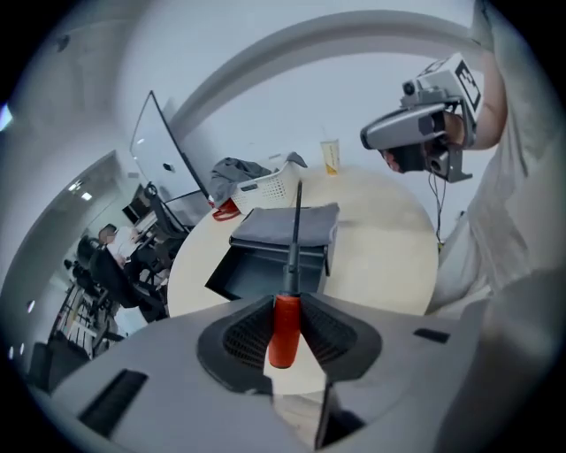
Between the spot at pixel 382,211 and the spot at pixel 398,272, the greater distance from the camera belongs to the spot at pixel 382,211.
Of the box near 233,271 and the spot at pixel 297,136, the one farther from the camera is the spot at pixel 297,136.
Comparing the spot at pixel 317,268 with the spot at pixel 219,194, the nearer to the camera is the spot at pixel 317,268.
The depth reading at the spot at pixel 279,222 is 0.31 m.
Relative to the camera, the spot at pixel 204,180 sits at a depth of 1.30 m.
